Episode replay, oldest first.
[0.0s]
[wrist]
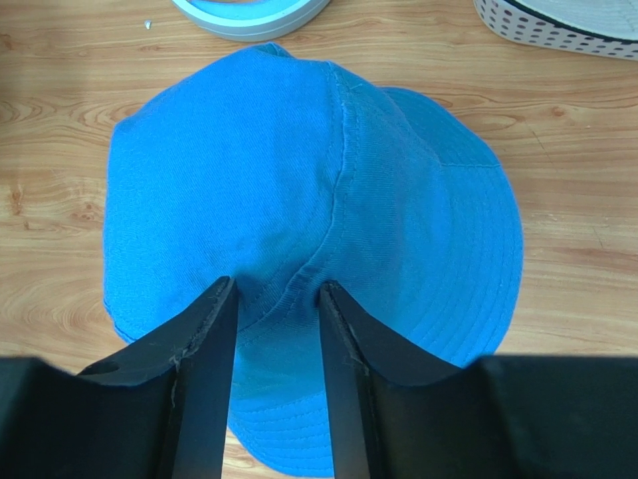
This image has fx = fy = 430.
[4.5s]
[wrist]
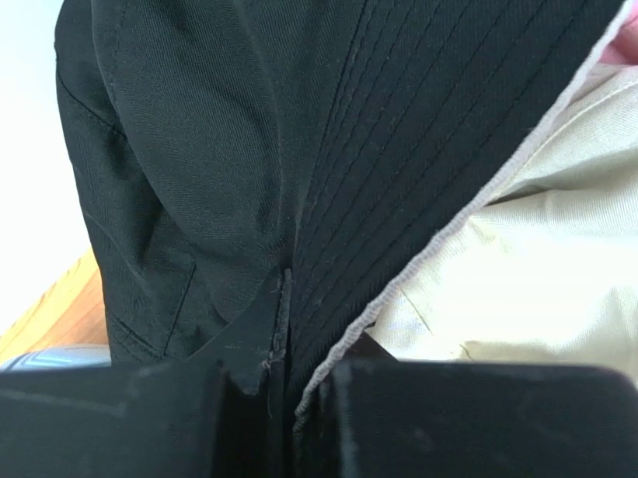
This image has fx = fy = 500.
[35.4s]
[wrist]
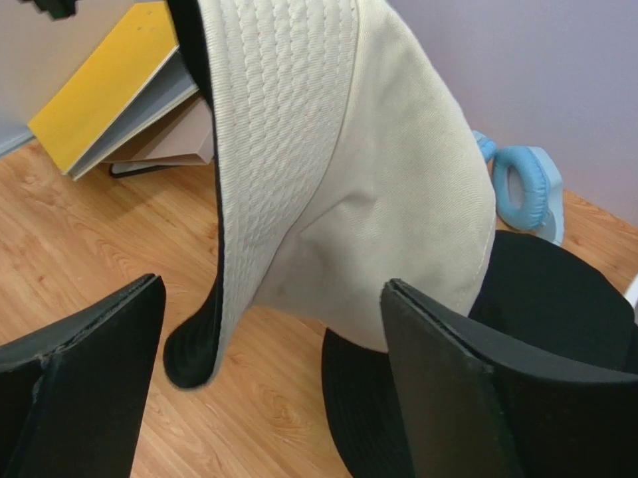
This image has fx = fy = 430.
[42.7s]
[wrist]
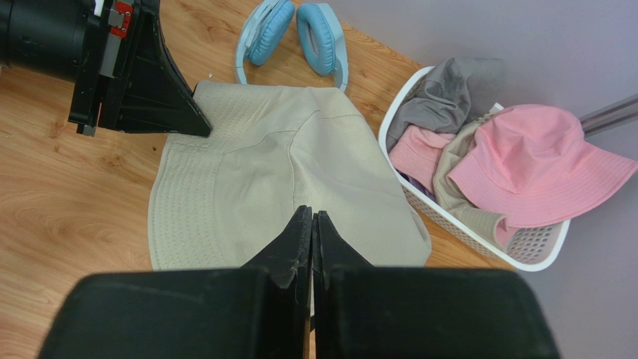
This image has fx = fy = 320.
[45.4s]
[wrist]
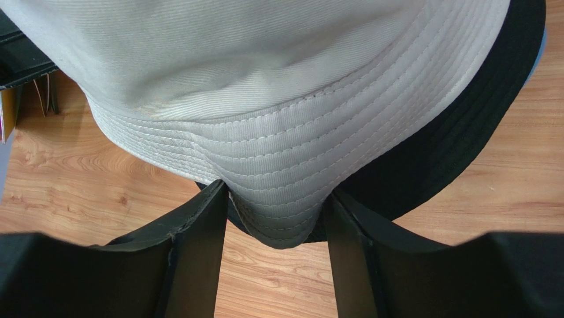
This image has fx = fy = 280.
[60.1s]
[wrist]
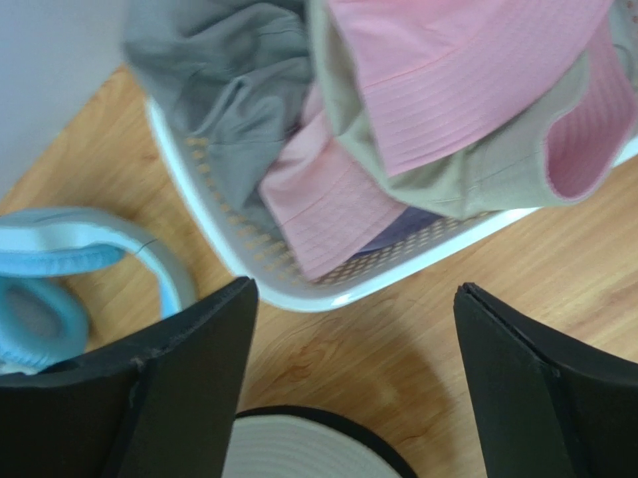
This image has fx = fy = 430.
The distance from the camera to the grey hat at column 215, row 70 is 30.4 cm.
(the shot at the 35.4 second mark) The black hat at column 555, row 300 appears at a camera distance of 28.3 cm.
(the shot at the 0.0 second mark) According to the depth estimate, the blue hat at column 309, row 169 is 14.0 cm from the camera.
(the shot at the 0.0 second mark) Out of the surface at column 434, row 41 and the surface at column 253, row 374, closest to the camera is the surface at column 253, row 374.
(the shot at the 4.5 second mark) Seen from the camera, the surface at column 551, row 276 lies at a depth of 20.4 cm.
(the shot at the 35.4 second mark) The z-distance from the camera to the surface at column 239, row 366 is 46.9 cm.
